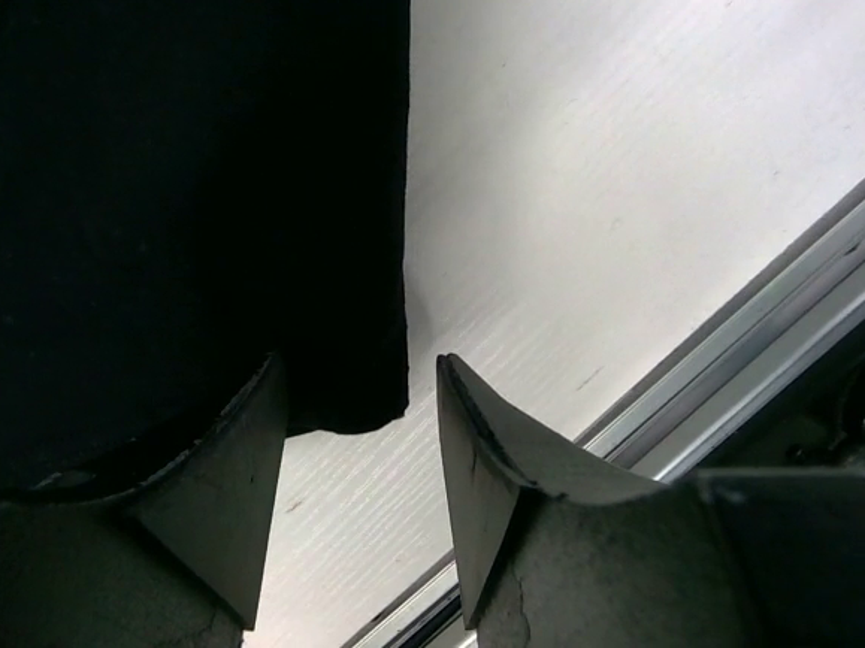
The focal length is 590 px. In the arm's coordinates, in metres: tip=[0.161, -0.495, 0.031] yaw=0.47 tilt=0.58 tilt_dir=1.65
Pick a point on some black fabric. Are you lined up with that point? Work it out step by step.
Black fabric: at (159, 117)
Going straight down, the gripper lands at: (358, 352)
Gap right in the picture ≈ -0.043 m
Gap up in the picture ≈ 0.060 m
Picture right, in the arm's axes = (cos(yaw), sin(yaw)) = (cos(0.47), sin(0.47)) = (0.892, 0.453)
Picture up, in the arm's axes = (-sin(yaw), cos(yaw)) = (-0.453, 0.892)
Move = gap right * picture right + gap up * picture up = -0.043 * (0.892, 0.453) + 0.060 * (-0.453, 0.892) = (-0.066, 0.034) m
Goal = tip + move = (0.161, -0.495) + (-0.066, 0.034) = (0.095, -0.461) m
Length of the move = sqrt((-0.066)^2 + 0.034^2) = 0.074 m
Lined up (within 0.02 m)? 0.074 >= 0.02, so no
